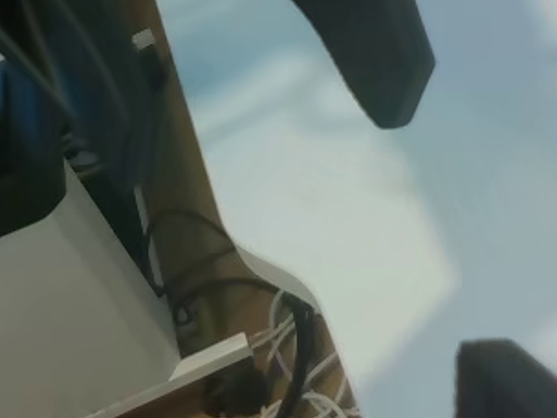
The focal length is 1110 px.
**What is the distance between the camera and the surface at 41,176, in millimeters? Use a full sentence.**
The surface at 41,176 appears at a camera distance of 464 millimeters.

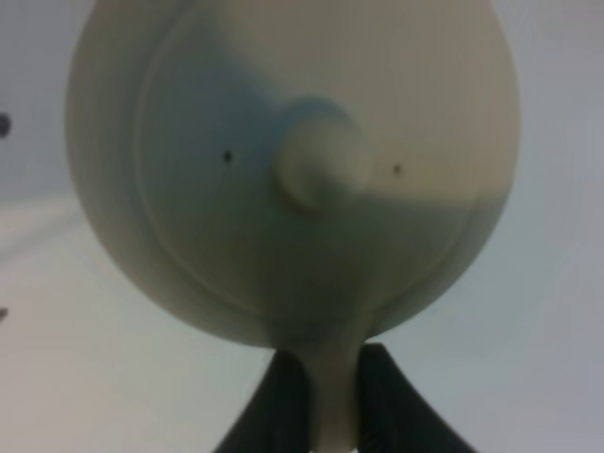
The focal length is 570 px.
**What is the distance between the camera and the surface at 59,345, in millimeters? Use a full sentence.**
The surface at 59,345 appears at a camera distance of 224 millimeters.

